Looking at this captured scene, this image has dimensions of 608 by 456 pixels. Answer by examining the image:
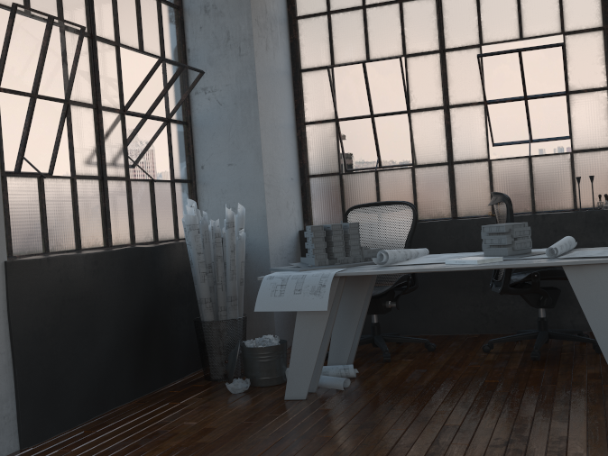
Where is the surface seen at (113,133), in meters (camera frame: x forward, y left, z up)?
(5.21, 1.25, 0.62)

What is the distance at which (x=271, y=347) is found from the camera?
4825mm

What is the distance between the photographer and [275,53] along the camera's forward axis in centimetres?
644

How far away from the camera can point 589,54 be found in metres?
6.03

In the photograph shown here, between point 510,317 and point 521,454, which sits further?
point 510,317

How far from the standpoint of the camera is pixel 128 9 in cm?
550

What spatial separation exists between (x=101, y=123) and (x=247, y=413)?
2077mm

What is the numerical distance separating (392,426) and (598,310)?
116cm

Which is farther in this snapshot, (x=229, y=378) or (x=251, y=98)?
(x=251, y=98)

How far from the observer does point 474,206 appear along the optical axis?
250 inches

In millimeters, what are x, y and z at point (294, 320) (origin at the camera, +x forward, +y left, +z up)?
(6445, 77, -745)

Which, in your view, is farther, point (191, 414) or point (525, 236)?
point (525, 236)

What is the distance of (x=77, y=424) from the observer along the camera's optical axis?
4198 mm

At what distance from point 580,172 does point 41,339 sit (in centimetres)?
413

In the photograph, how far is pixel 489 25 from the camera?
6.27 m

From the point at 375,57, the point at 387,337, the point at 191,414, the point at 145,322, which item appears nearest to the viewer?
the point at 191,414

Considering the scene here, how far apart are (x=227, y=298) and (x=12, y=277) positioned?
1.62 m

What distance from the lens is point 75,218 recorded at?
4.76 meters

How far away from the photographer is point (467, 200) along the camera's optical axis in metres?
6.38

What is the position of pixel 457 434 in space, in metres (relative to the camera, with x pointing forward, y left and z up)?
(3.52, -0.68, -0.91)

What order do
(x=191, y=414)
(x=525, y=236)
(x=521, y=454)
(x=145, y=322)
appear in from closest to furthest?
(x=521, y=454), (x=191, y=414), (x=525, y=236), (x=145, y=322)

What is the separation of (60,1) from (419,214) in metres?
3.22

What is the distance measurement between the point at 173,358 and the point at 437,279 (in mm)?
2244
